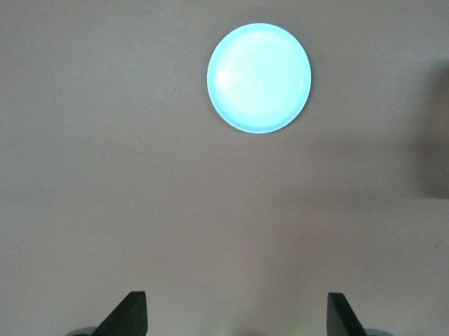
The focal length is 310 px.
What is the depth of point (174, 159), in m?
0.612
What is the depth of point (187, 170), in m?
0.617
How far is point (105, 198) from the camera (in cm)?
64.2
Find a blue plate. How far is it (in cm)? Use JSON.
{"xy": [259, 66], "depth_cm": 54.9}
